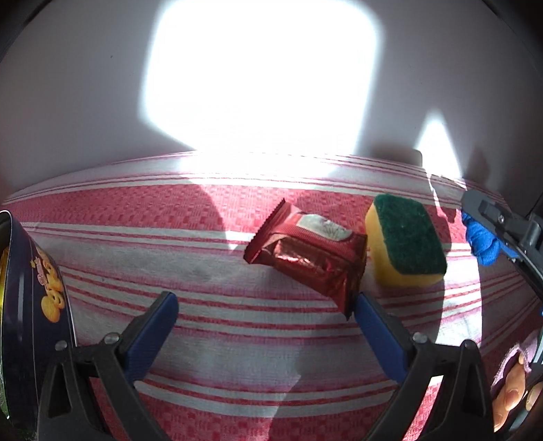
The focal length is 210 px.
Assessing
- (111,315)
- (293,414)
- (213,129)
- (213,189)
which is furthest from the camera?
(213,129)

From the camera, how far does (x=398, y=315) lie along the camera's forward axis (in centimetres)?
13.2

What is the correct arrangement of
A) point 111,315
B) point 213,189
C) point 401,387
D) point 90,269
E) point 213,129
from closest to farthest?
point 401,387 < point 111,315 < point 90,269 < point 213,189 < point 213,129

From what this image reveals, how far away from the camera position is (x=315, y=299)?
0.464 ft

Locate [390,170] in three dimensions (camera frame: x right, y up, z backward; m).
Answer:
(0.172, 0.074, -0.265)

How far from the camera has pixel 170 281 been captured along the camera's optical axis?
143mm

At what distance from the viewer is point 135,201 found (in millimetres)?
196

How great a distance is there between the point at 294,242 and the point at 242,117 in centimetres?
18.2

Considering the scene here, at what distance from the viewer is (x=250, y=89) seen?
0.208 meters

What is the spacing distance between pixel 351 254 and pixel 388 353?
6.5cm

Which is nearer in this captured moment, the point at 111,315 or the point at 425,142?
the point at 111,315

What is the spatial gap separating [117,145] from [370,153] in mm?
373

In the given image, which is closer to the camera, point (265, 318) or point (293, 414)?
point (293, 414)

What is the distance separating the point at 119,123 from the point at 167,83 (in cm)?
9.3

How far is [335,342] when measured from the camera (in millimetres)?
121

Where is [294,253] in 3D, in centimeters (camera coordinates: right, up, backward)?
(1.4, -2.0, -12.8)

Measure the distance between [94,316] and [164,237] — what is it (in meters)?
0.097

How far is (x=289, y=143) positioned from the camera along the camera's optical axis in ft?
0.877

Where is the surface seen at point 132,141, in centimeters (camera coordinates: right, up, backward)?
(-19.5, 11.7, -23.8)

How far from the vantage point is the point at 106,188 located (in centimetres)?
21.1

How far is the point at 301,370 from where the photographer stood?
0.354ft

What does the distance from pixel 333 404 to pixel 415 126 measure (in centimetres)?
33.7

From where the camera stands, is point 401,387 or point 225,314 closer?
point 401,387
